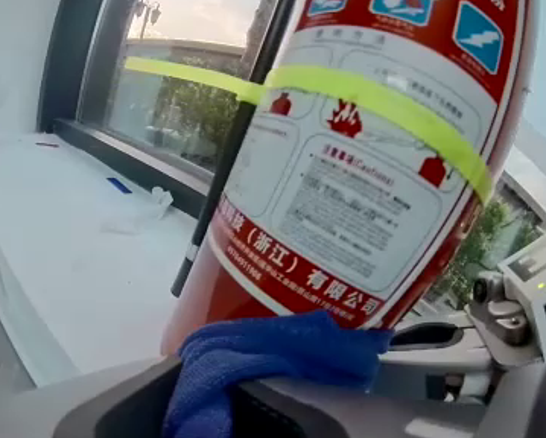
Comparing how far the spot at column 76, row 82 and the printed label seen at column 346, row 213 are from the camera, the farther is the spot at column 76, row 82.
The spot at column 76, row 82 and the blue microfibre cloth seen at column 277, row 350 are 86.5 cm apart.
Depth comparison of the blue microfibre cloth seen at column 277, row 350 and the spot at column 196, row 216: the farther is the spot at column 196, row 216.
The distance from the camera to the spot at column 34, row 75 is 37.3 cm.
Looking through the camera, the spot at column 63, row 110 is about 49.0 cm away.
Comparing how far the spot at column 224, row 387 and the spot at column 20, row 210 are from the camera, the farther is the spot at column 20, row 210.
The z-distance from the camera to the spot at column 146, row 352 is 13.8 cm.
